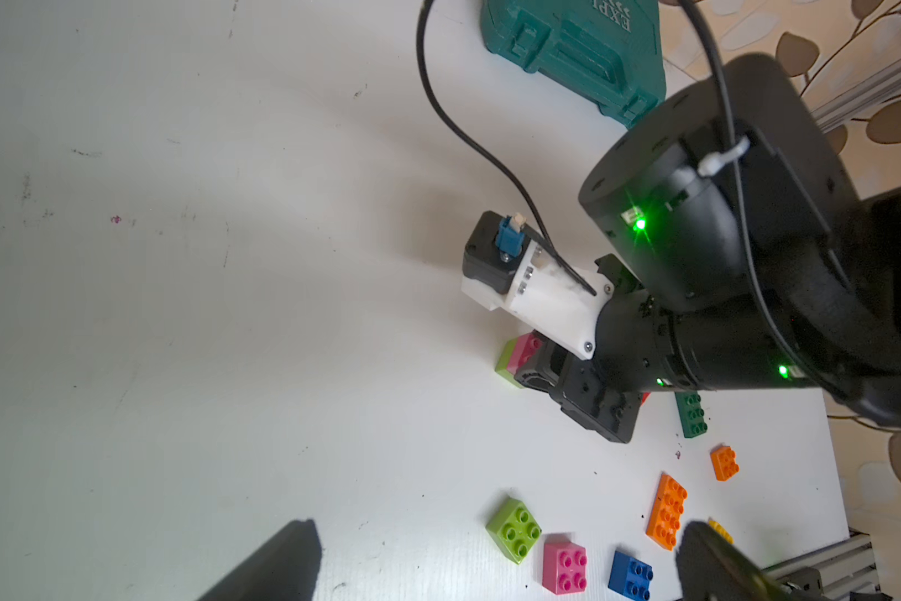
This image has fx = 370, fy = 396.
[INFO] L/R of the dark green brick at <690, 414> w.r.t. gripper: right
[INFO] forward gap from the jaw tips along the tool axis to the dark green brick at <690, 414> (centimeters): 28.4
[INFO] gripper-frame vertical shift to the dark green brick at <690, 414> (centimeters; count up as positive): -19.1
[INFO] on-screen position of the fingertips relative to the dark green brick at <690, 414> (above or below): below
